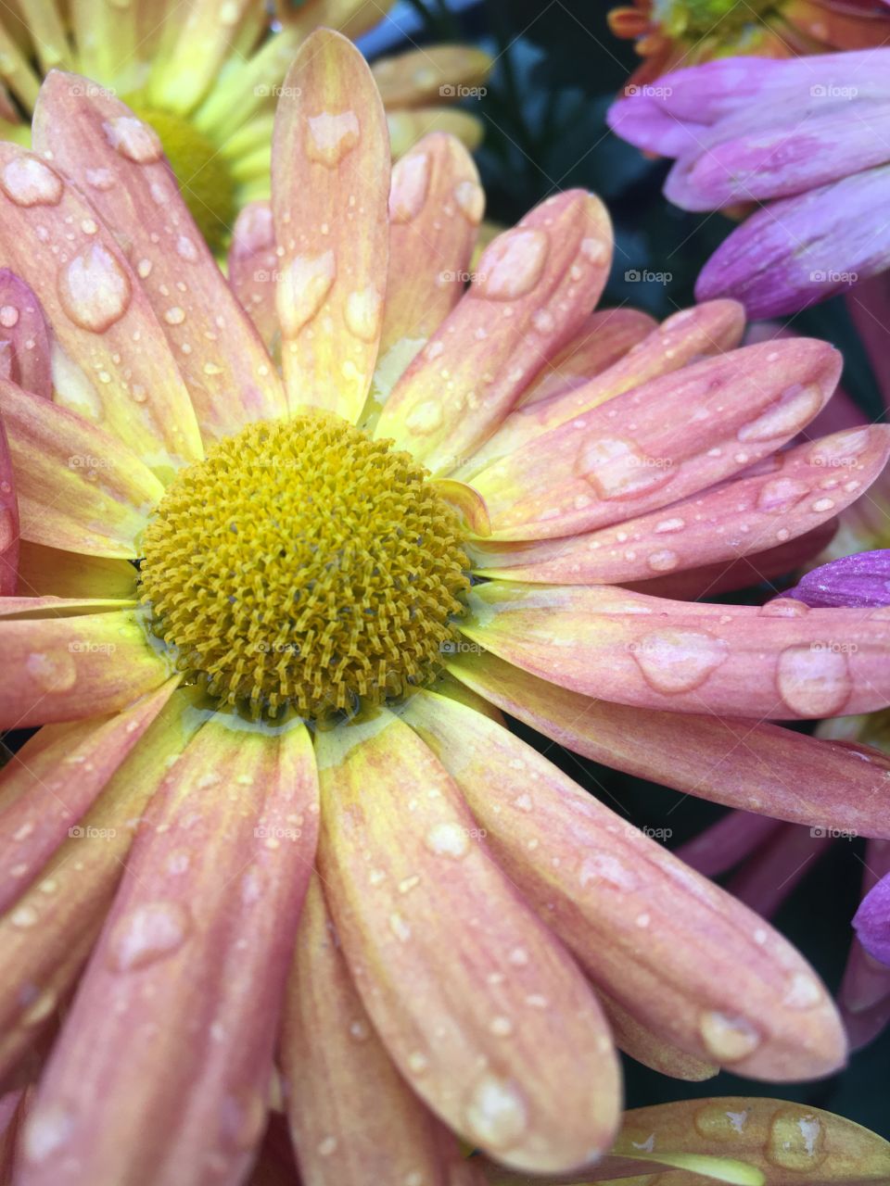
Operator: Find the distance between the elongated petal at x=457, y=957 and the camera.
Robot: Roughly 3.5 inches.
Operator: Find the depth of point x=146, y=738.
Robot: Around 4.0 inches.
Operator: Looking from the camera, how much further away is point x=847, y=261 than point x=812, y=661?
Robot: Estimated 1.0 inches.
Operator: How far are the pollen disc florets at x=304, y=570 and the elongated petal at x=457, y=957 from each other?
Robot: Around 1.0 inches.
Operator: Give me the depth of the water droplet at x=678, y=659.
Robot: Roughly 3.9 inches from the viewpoint.
